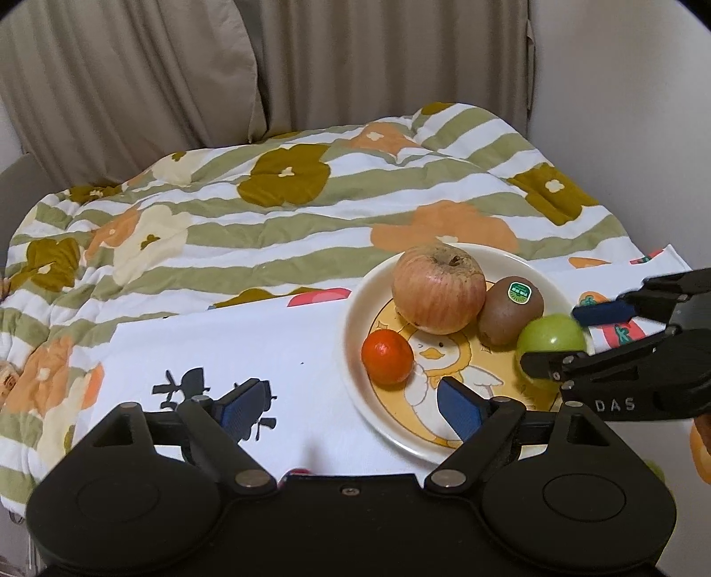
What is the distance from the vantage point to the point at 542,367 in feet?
0.565

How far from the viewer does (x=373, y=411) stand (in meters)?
0.198

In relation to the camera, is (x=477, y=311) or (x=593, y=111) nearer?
(x=477, y=311)

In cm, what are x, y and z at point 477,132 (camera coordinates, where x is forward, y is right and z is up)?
(82.3, 37.3, 51.7)

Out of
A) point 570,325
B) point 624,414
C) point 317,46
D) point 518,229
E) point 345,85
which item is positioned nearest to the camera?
point 624,414

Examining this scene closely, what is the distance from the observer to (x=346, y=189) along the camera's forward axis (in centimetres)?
71.6

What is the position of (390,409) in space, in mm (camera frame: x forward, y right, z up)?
(223, 28, -70)

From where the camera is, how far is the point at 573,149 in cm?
86.5

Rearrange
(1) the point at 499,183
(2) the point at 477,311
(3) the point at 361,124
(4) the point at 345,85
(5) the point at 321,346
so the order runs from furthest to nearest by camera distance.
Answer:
(3) the point at 361,124
(4) the point at 345,85
(1) the point at 499,183
(5) the point at 321,346
(2) the point at 477,311

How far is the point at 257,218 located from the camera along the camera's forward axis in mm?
733

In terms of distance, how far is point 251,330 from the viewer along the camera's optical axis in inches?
11.57

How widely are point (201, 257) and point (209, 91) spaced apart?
25.27 inches

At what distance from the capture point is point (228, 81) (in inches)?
31.77

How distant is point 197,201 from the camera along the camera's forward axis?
79.2 centimetres

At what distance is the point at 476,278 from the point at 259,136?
3.433 feet

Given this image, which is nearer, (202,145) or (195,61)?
(195,61)

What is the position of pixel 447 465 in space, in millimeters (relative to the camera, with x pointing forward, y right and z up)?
(66, 22, -35)

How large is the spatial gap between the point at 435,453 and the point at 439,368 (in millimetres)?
81

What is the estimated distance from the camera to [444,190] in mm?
682

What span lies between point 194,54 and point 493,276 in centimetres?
109.2

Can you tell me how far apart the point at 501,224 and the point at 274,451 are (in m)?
0.591

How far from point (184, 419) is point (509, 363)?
0.754 feet
